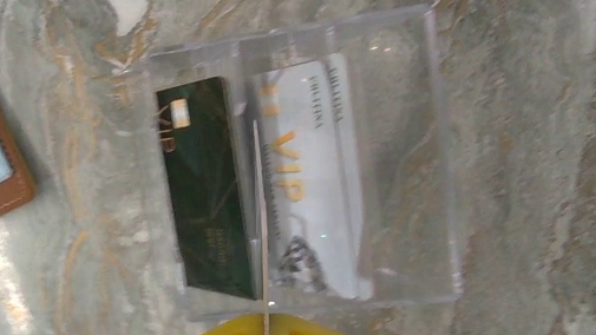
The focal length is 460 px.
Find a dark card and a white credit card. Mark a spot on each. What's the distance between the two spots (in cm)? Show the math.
Dark card: at (194, 113), depth ~ 17.7 cm
White credit card: at (301, 99), depth ~ 16.5 cm
Difference across the image ~ 4.0 cm
Depth difference = 17.7 - 16.5 = 1.2 cm
Distance = sqrt(difference across the image**2 + depth difference**2) = sqrt(4.0**2 + 1.2**2) = 4.2 cm
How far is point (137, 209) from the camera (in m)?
0.215
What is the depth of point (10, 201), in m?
0.204
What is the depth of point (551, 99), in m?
0.222
